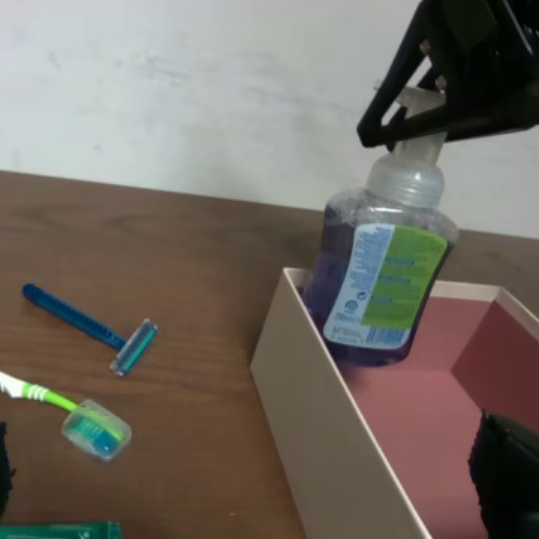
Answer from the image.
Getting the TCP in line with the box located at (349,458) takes 2.3 inches right and 4.5 inches down.
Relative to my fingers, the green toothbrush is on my left.
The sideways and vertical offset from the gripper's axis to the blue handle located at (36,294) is 6.0 inches left and 4.4 inches down.
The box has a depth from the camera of 9.3 inches.
